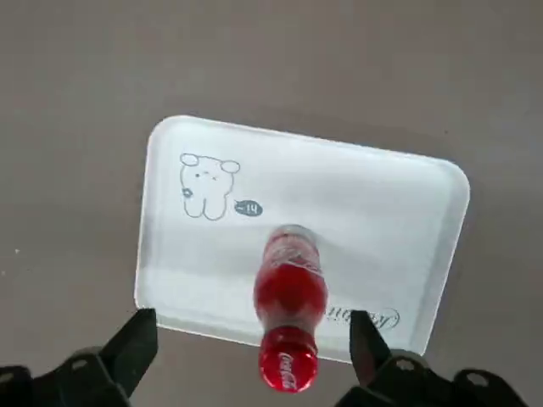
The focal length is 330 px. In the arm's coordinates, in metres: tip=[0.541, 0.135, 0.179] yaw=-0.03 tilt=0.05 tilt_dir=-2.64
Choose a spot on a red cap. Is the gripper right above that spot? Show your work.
Red cap: at (288, 369)
Spot straight below the gripper: (267, 264)
Error right in the picture ~ 0.016 m
Error up in the picture ~ -0.024 m
Picture right, in the arm's axes = (cos(yaw), sin(yaw)) = (cos(-0.03), sin(-0.03)) = (1.000, -0.030)
Picture up, in the arm's axes = (-sin(yaw), cos(yaw)) = (0.030, 1.000)
Move = error right * picture right + error up * picture up = 0.016 * (1.000, -0.030) + (-0.024) * (0.030, 1.000) = (0.015, -0.024) m
Goal = tip + move = (0.541, 0.135) + (0.015, -0.024) = (0.556, 0.111) m
Length of the move = sqrt(0.015**2 + (-0.024)**2) = 0.028 m
Lined up (within 0.02 m)? 0.028 >= 0.02, so no
